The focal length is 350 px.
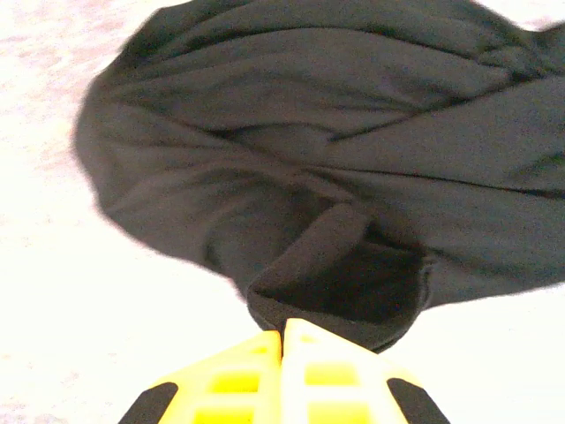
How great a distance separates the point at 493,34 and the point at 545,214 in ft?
0.502

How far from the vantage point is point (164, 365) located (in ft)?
0.896

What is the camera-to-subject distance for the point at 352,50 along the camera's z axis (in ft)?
0.825

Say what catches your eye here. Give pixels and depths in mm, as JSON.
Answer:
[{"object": "black t-shirt", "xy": [353, 132], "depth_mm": 252}]

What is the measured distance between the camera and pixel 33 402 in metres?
0.271

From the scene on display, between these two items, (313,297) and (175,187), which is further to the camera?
(175,187)

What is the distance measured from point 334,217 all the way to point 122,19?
24.4 centimetres

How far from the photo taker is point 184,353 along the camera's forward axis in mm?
274

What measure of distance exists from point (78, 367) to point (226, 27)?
292 millimetres

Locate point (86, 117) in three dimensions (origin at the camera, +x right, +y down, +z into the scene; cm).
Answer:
(-15.3, -7.6, 27.5)

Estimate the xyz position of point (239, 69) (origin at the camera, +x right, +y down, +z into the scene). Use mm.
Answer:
(-29, -108, 260)

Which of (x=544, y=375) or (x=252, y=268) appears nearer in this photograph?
(x=252, y=268)

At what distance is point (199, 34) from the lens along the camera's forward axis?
0.888 ft

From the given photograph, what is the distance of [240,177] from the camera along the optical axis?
254 mm

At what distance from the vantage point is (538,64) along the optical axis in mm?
273

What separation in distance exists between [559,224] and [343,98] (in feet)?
0.604

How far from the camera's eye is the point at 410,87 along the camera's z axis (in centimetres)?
25.5

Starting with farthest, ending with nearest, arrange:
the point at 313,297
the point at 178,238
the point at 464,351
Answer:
the point at 464,351 → the point at 178,238 → the point at 313,297
